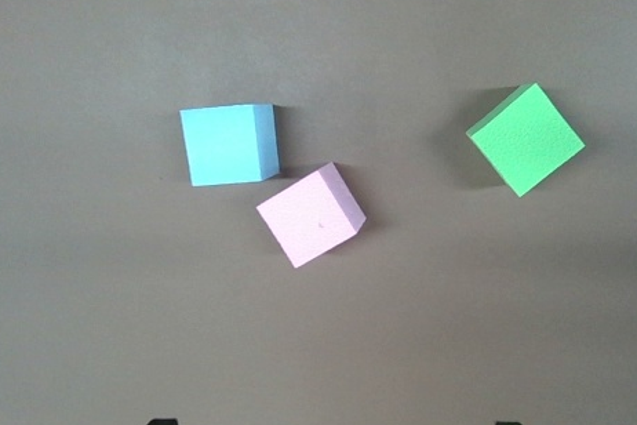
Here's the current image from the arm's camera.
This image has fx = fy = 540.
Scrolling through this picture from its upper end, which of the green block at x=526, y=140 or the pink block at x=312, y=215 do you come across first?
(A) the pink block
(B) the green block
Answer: (B) the green block
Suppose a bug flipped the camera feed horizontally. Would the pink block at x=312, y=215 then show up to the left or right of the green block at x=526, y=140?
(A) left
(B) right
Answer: (B) right
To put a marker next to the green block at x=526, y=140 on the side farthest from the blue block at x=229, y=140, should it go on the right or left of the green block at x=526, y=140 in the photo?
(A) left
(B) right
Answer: (B) right
